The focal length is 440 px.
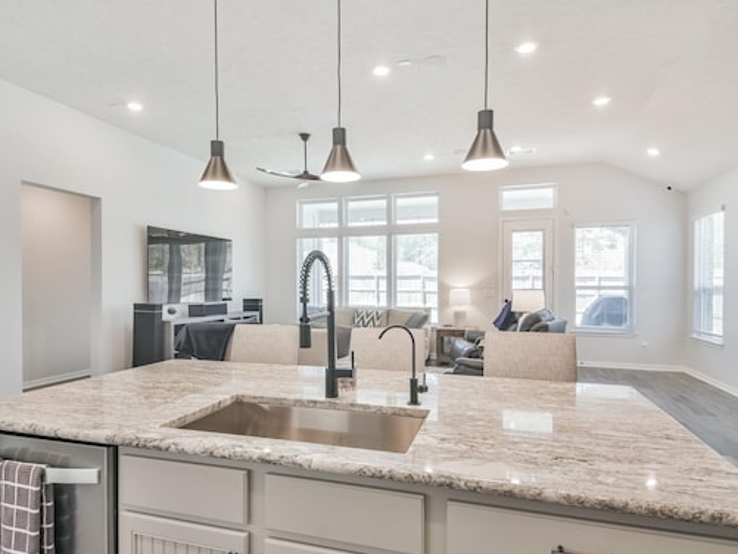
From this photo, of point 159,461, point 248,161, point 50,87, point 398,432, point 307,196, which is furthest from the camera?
point 307,196

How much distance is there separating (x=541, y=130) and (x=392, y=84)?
2210 mm

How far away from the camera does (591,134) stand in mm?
5436

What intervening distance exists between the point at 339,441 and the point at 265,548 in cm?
51

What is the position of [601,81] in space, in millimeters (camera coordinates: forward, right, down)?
(4008, 2085, -1746)

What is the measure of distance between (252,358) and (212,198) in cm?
488

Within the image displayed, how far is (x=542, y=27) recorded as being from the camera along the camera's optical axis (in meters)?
3.14

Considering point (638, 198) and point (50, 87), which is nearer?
point (50, 87)

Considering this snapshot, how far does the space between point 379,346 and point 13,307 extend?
374 cm

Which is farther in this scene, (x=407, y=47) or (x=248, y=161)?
(x=248, y=161)

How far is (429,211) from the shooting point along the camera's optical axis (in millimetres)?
7619

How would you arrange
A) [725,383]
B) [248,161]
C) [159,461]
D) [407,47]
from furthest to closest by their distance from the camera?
1. [248,161]
2. [725,383]
3. [407,47]
4. [159,461]

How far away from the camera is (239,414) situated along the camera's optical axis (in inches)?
66.0

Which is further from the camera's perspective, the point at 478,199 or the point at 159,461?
the point at 478,199

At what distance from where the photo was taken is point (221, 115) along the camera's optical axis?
15.8ft

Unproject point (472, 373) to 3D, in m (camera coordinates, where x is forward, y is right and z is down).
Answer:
(3.84, 0.90, 0.85)

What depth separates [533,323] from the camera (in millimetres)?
4509

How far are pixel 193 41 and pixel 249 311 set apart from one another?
466 cm

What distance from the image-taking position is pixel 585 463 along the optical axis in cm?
103

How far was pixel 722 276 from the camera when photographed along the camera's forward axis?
5446mm

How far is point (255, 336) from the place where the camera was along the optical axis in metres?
2.54

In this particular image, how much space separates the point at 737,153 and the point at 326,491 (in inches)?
227

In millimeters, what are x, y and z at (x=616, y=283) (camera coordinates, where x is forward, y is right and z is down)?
(6718, 3747, 108)
